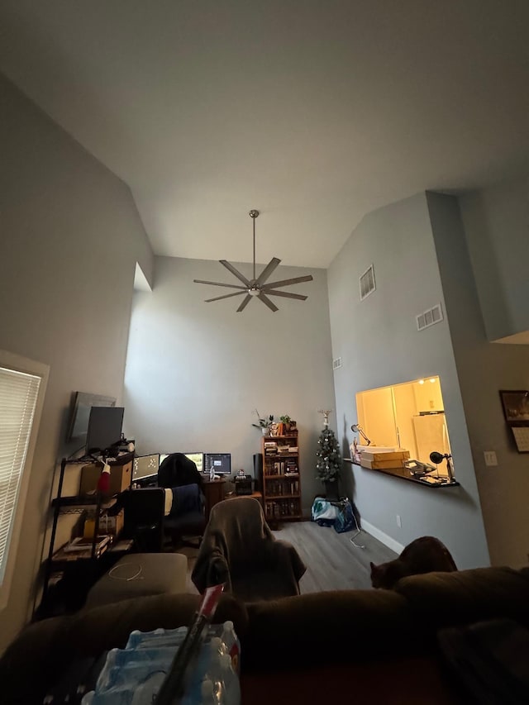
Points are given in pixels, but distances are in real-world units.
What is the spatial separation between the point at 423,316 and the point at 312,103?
238 cm

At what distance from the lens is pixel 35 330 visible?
213 centimetres

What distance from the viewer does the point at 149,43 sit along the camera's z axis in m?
2.07

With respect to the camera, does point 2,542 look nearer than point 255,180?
Yes

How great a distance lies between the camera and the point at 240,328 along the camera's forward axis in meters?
5.37

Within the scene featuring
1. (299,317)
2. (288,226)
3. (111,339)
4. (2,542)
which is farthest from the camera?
(299,317)

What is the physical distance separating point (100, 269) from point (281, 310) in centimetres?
329

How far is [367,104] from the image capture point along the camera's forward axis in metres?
2.50

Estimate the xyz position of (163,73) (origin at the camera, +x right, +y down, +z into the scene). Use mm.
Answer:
(-830, -2283, 2271)

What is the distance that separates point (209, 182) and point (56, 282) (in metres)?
2.27

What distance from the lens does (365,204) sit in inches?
157

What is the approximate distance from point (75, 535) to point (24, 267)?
94.7 inches

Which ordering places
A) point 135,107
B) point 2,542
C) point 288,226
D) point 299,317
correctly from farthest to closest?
1. point 299,317
2. point 288,226
3. point 135,107
4. point 2,542

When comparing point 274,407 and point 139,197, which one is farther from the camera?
point 274,407

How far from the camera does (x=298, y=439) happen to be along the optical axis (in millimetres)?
4883

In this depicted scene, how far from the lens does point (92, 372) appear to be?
305 cm

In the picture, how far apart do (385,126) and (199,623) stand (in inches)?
146

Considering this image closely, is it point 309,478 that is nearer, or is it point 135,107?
point 135,107

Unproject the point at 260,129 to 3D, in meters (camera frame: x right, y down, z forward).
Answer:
(-0.04, -2.25, 2.80)

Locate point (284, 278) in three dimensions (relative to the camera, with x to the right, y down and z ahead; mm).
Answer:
(420, -1543, 5746)

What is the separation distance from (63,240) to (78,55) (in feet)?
4.47

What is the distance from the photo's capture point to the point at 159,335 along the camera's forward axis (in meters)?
5.08

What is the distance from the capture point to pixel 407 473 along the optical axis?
3.21m
